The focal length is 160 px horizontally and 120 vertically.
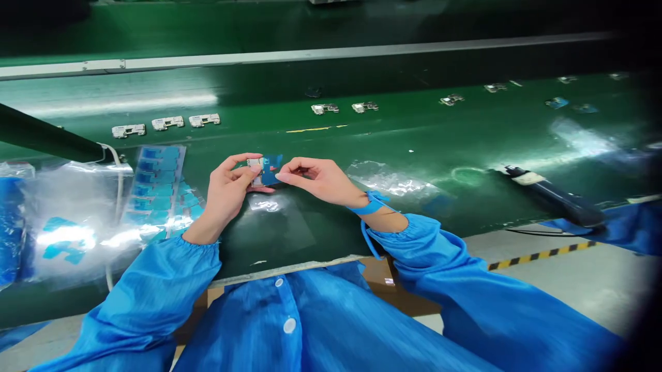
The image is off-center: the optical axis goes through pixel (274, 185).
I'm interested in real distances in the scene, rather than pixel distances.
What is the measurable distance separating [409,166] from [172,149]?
547 mm

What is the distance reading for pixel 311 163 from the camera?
243 millimetres

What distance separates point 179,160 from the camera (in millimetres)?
346

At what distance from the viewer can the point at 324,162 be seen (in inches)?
9.41

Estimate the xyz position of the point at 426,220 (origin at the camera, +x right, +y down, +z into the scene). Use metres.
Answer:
(0.262, 0.079, 0.278)

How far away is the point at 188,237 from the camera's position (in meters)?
0.234

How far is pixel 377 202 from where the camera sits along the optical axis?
239 millimetres

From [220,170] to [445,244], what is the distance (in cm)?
39.0

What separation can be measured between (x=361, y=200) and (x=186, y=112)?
17.90 inches

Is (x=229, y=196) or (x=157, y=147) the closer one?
(x=229, y=196)

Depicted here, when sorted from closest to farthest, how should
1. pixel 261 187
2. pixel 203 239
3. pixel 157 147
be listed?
1. pixel 203 239
2. pixel 261 187
3. pixel 157 147

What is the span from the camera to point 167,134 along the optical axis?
1.210 ft

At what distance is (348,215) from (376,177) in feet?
0.441

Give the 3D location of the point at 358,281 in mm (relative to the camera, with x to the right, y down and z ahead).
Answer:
(220, 336, 425)

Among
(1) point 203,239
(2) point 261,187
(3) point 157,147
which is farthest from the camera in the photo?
(3) point 157,147

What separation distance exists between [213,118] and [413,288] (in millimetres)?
601

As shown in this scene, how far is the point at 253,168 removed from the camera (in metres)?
0.273

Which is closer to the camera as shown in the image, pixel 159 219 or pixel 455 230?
pixel 159 219

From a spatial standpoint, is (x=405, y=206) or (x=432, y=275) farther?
(x=405, y=206)

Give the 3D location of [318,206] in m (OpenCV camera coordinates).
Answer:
(0.092, 0.059, 0.339)

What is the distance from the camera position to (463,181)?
382 millimetres

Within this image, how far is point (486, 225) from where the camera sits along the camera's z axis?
368mm

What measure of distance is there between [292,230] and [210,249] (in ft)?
0.502
